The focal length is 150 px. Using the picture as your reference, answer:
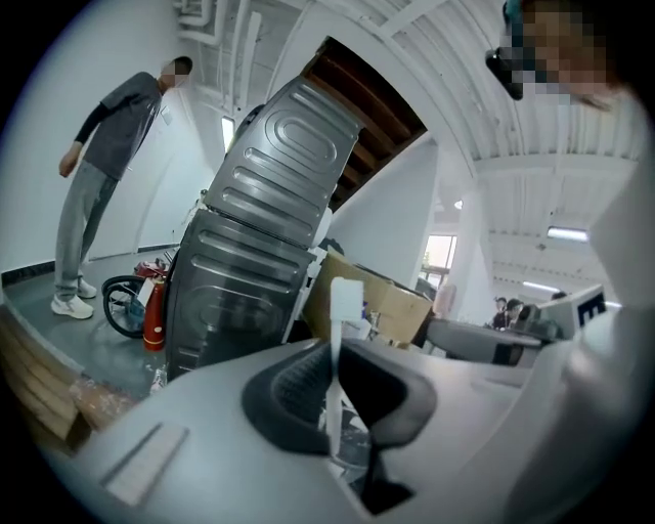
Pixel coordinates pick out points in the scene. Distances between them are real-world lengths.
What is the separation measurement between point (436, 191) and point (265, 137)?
1346mm

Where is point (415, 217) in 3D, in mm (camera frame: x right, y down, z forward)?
(725, -380, 1197)

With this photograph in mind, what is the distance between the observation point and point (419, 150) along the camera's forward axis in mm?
1330

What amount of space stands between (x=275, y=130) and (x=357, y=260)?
52.65 inches

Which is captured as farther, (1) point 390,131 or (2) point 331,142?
(1) point 390,131

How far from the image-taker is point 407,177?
1.378 meters

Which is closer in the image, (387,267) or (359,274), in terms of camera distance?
(359,274)

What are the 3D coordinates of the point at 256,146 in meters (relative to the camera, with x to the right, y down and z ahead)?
(-0.292, -0.455, 0.492)

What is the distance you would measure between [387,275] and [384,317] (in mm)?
692

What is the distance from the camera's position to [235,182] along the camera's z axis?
48.5 centimetres

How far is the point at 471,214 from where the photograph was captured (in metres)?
1.421

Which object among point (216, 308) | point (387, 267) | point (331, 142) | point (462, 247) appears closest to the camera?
point (216, 308)

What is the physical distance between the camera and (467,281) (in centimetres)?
130.7

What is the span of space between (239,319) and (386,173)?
2.014 meters

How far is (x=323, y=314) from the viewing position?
0.821 metres

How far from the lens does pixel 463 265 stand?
1.384 m

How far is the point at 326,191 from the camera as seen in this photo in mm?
677
